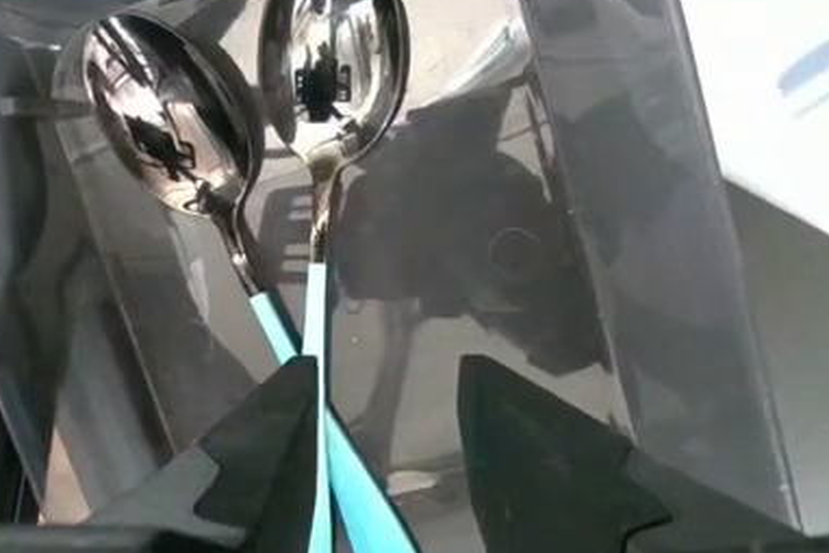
### Give the horizontal offset in the image from the fingertips to the silver spoon seen at (x=337, y=40).
0.007 meters left.

### Where is the silver spoon seen at (x=337, y=40) vertically relative to where my hand is pointing, in the wrist camera image?
0.048 meters up.

### How far is the silver spoon seen at (x=337, y=40) from me, looking through this camera?
0.166 meters.

